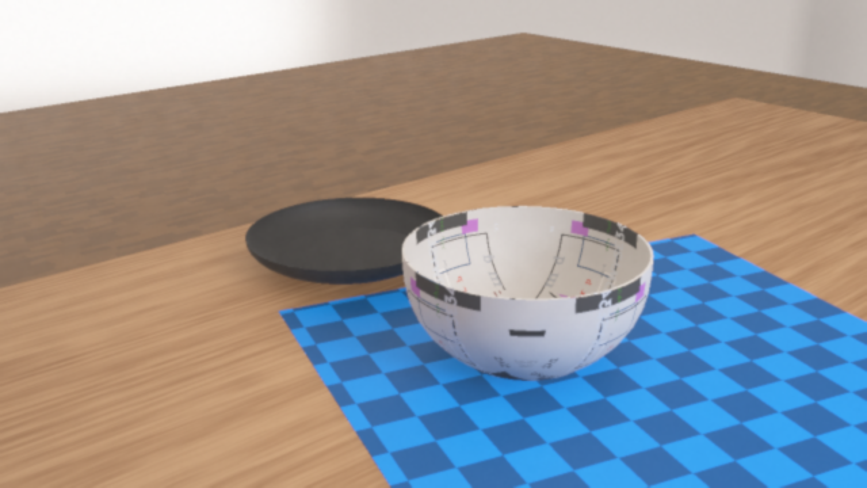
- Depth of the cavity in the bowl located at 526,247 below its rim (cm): 8
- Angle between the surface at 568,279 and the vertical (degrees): 34
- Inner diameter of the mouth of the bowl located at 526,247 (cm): 20
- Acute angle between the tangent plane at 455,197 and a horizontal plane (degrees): 0
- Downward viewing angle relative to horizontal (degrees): 22
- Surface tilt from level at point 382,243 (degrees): 0
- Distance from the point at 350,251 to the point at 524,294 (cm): 22
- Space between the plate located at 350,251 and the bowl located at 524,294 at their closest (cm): 7
